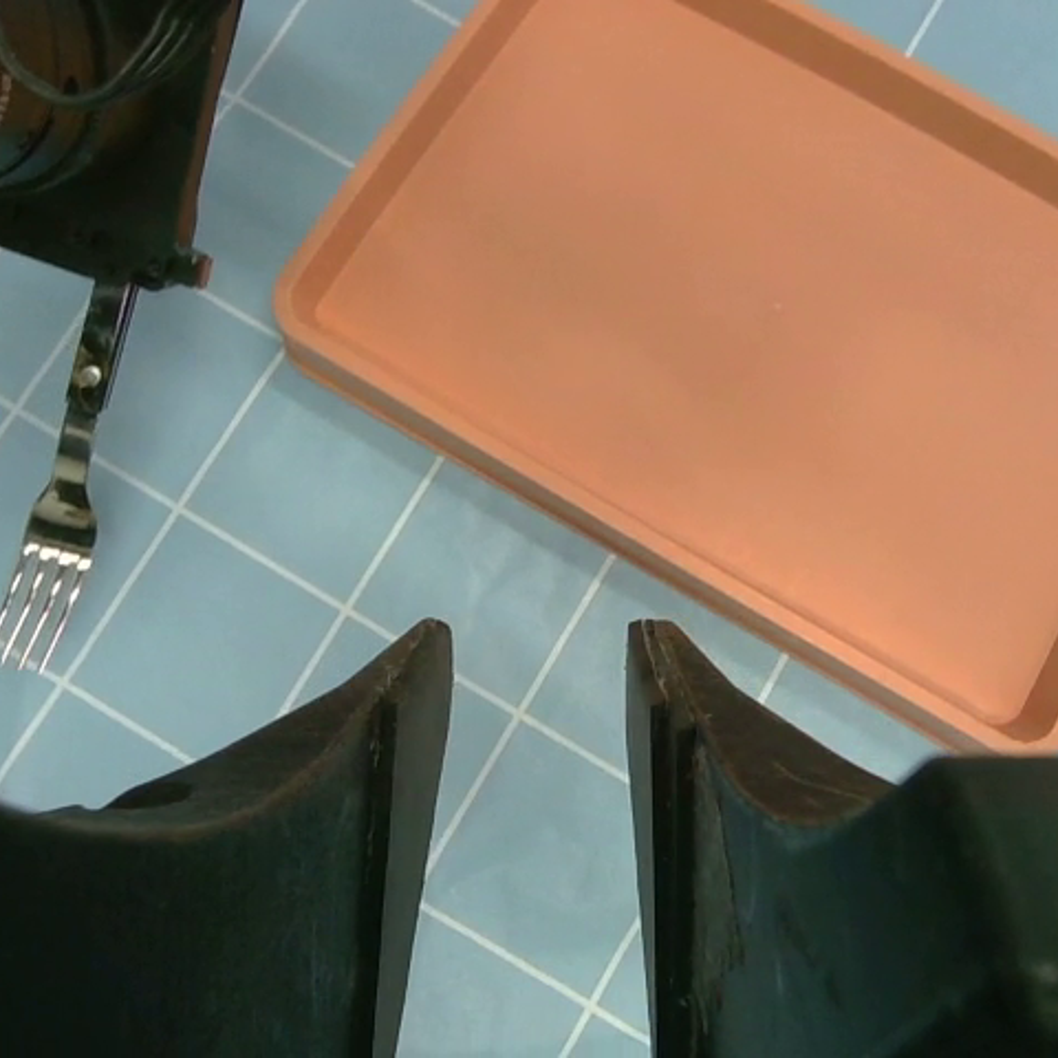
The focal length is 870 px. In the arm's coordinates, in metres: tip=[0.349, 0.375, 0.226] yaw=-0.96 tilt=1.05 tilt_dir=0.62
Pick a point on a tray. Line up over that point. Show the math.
Tray: at (699, 270)
Where the gripper would land: (561, 663)
Gap right in the image ≈ 0.058 m
Gap up in the image ≈ 0.162 m
Image right, in the arm's axes = (cos(yaw), sin(yaw)) = (cos(-0.96), sin(-0.96)) = (0.574, -0.819)
Image up, in the arm's axes = (-sin(yaw), cos(yaw)) = (0.819, 0.574)
Move = gap right · image right + gap up · image up = 0.058 · (0.574, -0.819) + 0.162 · (0.819, 0.574) = (0.166, 0.045) m
Target = tip + move = (0.349, 0.375) + (0.166, 0.045) = (0.515, 0.420) m
Length of the move = √(0.166² + 0.045²) = 0.172 m
Lined up already (within 0.02 m)? 0.172 ≥ 0.02, so no
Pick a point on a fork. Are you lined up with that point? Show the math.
Fork: at (58, 545)
Where the gripper would land: (561, 663)
Gap right in the image ≈ -0.190 m
Gap up in the image ≈ 0.044 m
Image right, in the arm's axes = (cos(yaw), sin(yaw)) = (cos(-0.96), sin(-0.96)) = (0.574, -0.819)
Image up, in the arm's axes = (-sin(yaw), cos(yaw)) = (0.819, 0.574)
Move = gap right · image right + gap up · image up = -0.190 · (0.574, -0.819) + 0.044 · (0.819, 0.574) = (-0.073, 0.181) m
Target = tip + move = (0.349, 0.375) + (-0.073, 0.181) = (0.276, 0.556) m
Length of the move = √((-0.073)² + 0.181²) = 0.195 m
Lined up (within 0.02 m)? 0.195 ≥ 0.02, so no
